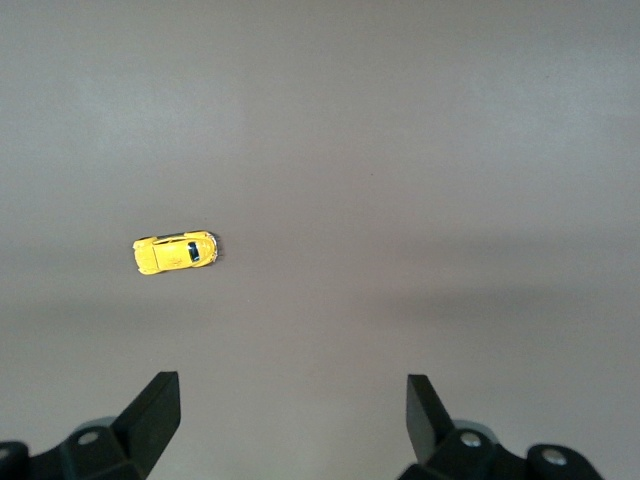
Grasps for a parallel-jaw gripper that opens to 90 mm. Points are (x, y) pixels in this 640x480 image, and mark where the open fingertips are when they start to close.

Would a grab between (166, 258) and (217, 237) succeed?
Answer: No

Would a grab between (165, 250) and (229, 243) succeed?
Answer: No

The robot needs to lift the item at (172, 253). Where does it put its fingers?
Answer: [[173, 227], [182, 272]]

